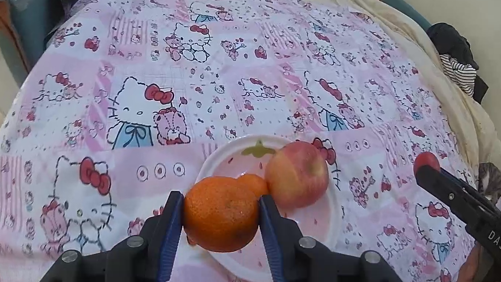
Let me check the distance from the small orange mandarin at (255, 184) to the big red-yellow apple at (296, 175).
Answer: 4.8 centimetres.
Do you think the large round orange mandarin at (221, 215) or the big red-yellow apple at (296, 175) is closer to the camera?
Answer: The large round orange mandarin.
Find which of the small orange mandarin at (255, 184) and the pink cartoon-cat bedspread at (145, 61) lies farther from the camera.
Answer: The pink cartoon-cat bedspread.
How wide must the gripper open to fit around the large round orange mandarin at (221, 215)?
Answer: 3.7 centimetres.
